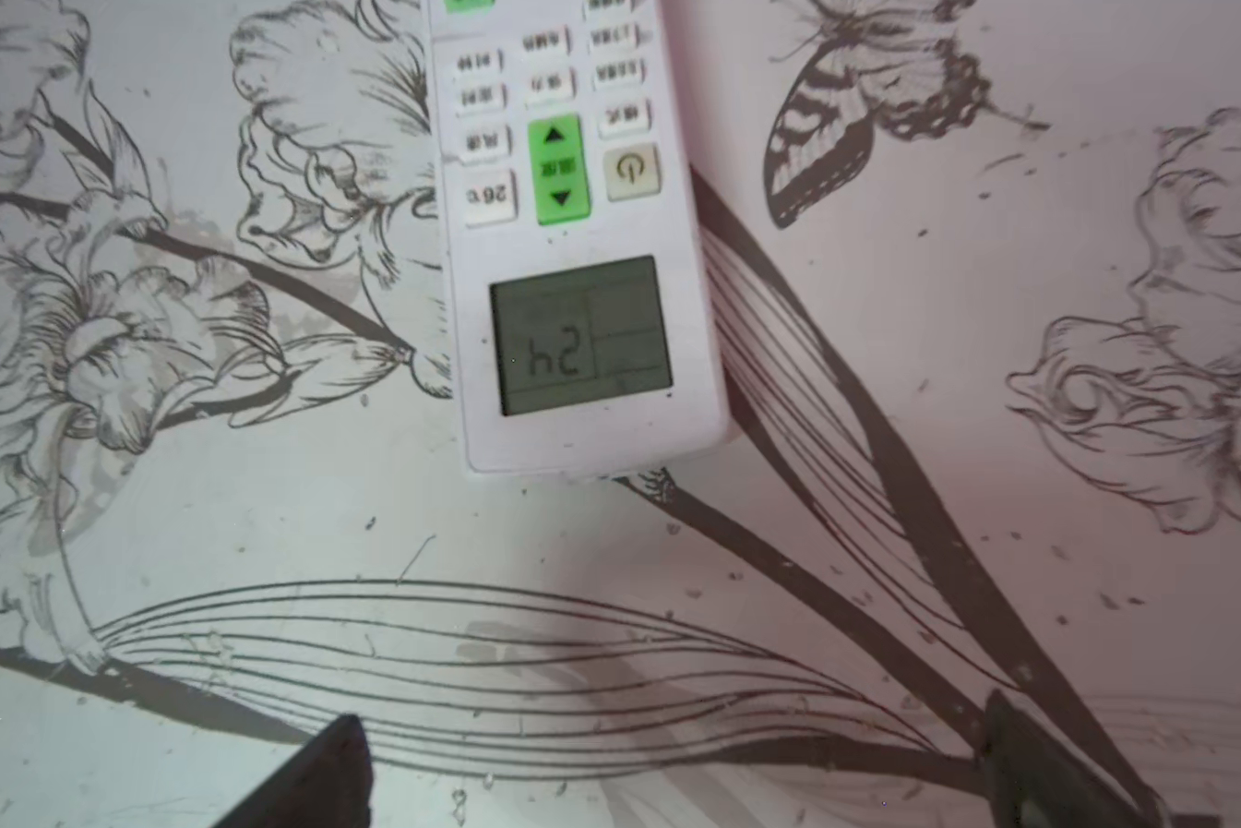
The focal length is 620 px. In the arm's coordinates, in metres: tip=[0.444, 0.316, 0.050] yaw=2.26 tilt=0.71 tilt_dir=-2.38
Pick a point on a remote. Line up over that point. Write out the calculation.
Remote: pixel (575, 182)
Going straight down, the gripper lands at: (677, 701)
Gap right in the picture ≈ -0.020 m
Gap up in the picture ≈ 0.100 m
Picture right, in the arm's axes = (cos(yaw), sin(yaw)) = (cos(2.26), sin(2.26)) = (-0.636, 0.772)
Picture up, in the arm's axes = (-sin(yaw), cos(yaw)) = (-0.772, -0.636)
Move = gap right × picture right + gap up × picture up = -0.020 × (-0.636, 0.772) + 0.100 × (-0.772, -0.636) = (-0.064, -0.079) m
Goal = tip + move = (0.444, 0.316) + (-0.064, -0.079) = (0.380, 0.237) m
Length of the move = √((-0.064)² + (-0.079)²) = 0.102 m
Already lined up (within 0.02 m)? 0.102 ≥ 0.02, so no
